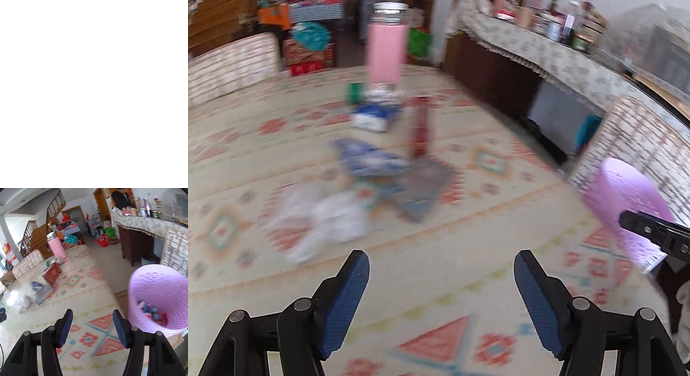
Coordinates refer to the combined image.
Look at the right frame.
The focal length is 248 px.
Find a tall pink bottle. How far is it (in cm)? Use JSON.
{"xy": [385, 50], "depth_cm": 40.5}
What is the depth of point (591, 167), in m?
0.661
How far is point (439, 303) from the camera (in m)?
0.202
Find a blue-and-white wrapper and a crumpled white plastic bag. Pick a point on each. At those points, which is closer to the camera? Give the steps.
Blue-and-white wrapper: at (367, 161), depth ~ 25.6 cm
Crumpled white plastic bag: at (327, 223), depth ~ 21.2 cm
Depths: 21.2 < 25.6
Answer: crumpled white plastic bag
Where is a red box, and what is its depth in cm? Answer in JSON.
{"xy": [419, 130], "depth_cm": 29.3}
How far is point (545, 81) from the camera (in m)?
1.618
